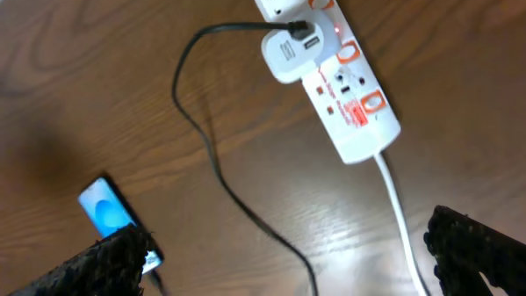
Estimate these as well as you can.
forward gap from the fingertips along the approach axis to the white plug seen at (291, 45) (cm) ... 19.1
sideways and up-down end effector shift to the white plug seen at (291, 45) (cm; positive means left and down) ... (-1.3, -4.0)
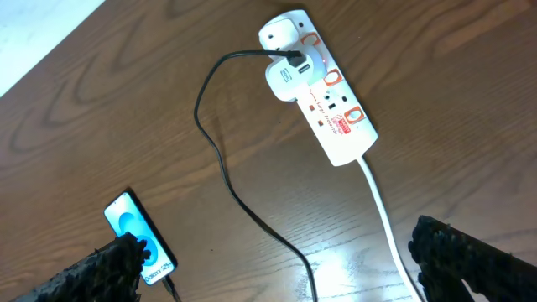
forward gap from the fingertips along the approach axis to the white plug seen at (285, 80) (cm) ... 25.0
sideways and up-down end effector shift to the red-marked switches seen at (331, 77) (cm; use signs: + is left and down) ... (-7.8, -1.3)
